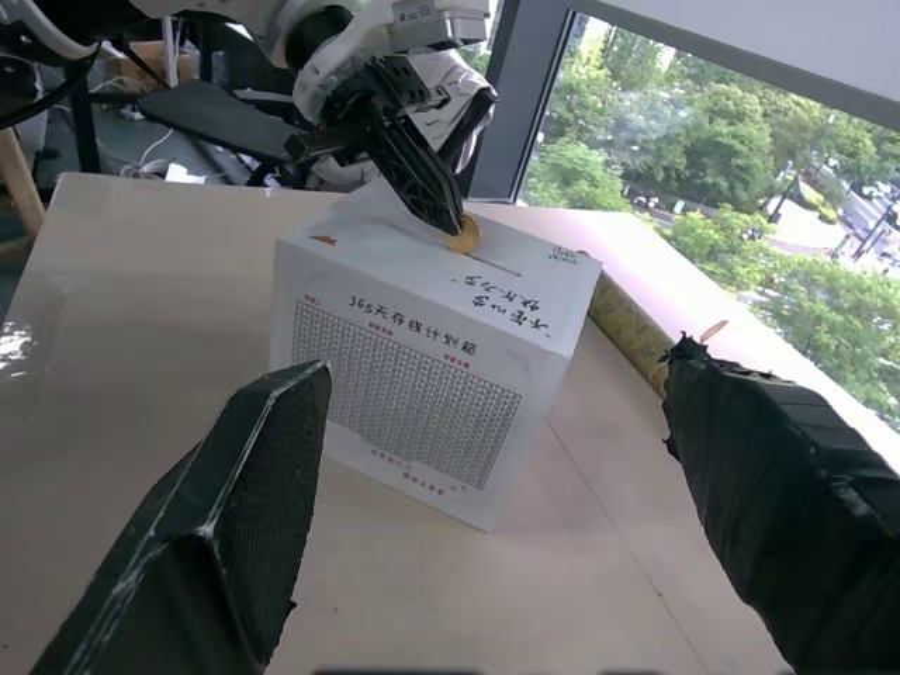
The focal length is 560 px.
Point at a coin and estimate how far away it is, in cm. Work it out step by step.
Position in the image: (467, 241)
Edge pixels: (455, 251), (476, 222)
Apparent size = √((476 − 455)² + (251 − 222)²) = 36 px
Physical size ≈ 2.1 cm
Distance = focal length × physical size ÷ apparent size = 560 × 2.1 ÷ 36 = 32.7 cm
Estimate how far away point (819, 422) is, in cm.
7.2
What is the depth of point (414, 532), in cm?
33.5
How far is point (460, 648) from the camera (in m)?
0.28
